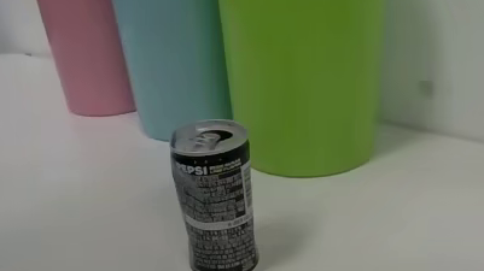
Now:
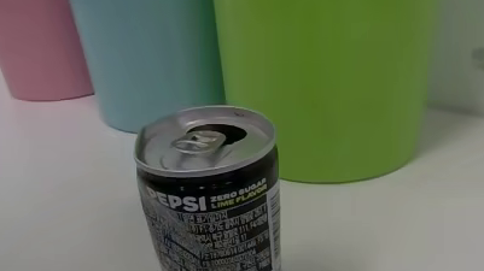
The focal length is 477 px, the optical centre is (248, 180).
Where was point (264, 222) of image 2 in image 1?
[240, 183]
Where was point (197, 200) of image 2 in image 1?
[202, 168]
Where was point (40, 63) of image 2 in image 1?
[95, 86]
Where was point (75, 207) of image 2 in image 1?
[124, 189]
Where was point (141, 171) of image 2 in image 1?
[173, 153]
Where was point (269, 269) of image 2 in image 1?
[244, 213]
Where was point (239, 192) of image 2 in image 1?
[225, 165]
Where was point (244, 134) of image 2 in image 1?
[230, 135]
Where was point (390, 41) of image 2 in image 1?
[340, 78]
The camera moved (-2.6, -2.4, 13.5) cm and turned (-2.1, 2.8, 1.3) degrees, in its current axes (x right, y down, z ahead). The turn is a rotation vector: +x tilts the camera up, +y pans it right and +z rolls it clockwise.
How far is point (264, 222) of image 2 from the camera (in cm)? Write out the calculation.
In image 1: (240, 183)
Lens distortion: small
With the camera's turn undone = (240, 183) rotated by (2.1, -2.8, -1.3) degrees = (217, 166)
Disparity in y = 166 - 222 = -56 px
Pixels from centre = 166 - 180 = -14 px
Depth = (focal length * move down - pixels from centre * move ahead) / disparity = (477 * (-2.4) - (-14) * 13.5) / (-56) = (-1144.8 - (-189)) / (-56) = -955.8 / (-56) = 17.1 cm
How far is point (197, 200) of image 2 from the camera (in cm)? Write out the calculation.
In image 1: (202, 168)
Lens distortion: small
With the camera's turn undone = (202, 168) rotated by (2.1, -2.8, -1.3) degrees = (178, 152)
Disparity in y = 152 - 200 = -48 px
Pixels from centre = 152 - 180 = -28 px
Depth = (focal length * move down - pixels from centre * move ahead) / disparity = (477 * (-2.4) - (-28) * 13.5) / (-48) = (-1144.8 - (-378)) / (-48) = -766.8 / (-48) = 16.0 cm
